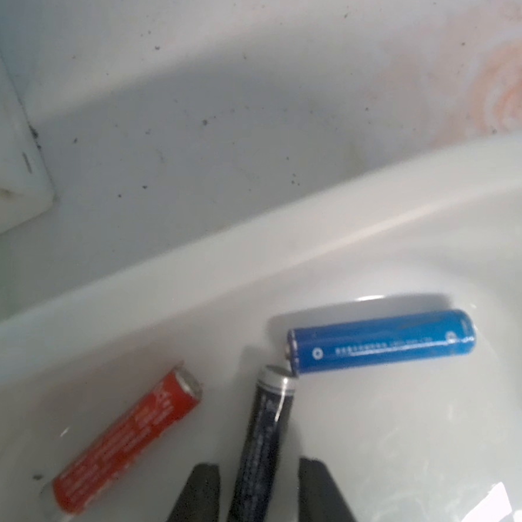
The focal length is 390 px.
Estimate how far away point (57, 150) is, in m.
0.100
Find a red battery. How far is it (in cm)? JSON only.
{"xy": [170, 401], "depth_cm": 9.1}
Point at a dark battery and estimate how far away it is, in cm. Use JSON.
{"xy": [272, 403], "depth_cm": 9.0}
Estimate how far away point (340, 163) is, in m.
0.100
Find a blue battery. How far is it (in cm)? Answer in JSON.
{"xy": [429, 334], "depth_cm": 8.9}
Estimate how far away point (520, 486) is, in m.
0.094
